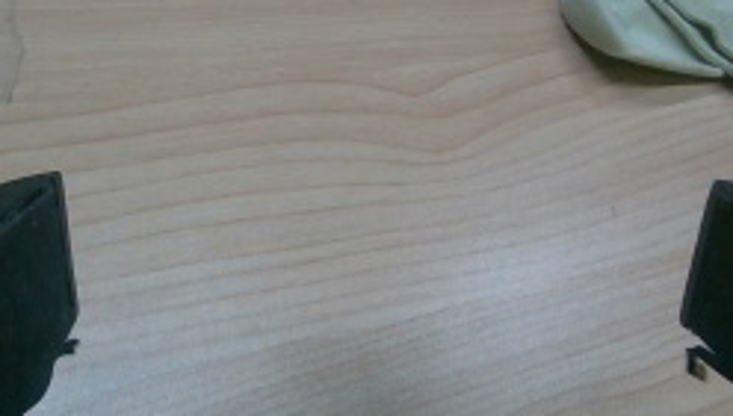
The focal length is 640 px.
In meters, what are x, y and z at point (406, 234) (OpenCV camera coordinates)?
(0.010, 0.007, 0.166)

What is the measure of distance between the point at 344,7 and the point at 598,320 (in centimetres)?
13.7

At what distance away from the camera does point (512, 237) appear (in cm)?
17.1

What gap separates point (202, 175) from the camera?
0.167 metres

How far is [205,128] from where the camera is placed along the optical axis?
7.01 inches

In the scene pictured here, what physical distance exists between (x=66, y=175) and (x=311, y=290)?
0.070 metres

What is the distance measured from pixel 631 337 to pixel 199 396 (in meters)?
0.100

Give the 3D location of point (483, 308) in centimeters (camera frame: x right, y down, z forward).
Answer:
(2.7, 2.4, 15.5)

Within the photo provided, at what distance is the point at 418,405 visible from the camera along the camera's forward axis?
13.6 cm

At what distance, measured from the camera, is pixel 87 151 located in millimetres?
165

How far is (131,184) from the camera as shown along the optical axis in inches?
6.33

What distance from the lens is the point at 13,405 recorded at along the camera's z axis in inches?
2.83

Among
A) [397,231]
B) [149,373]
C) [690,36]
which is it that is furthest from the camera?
[690,36]

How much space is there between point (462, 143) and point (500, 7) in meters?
0.082

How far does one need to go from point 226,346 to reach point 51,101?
0.303ft

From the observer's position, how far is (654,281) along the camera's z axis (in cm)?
16.9

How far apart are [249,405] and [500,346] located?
5.8 cm

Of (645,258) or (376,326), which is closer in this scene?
(376,326)

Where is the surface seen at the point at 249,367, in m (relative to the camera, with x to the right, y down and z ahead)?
(-0.025, 0.034, 0.135)

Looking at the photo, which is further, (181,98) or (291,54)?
(291,54)

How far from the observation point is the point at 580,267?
16.8 cm

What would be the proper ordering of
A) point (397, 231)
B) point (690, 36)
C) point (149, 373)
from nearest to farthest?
point (149, 373), point (397, 231), point (690, 36)
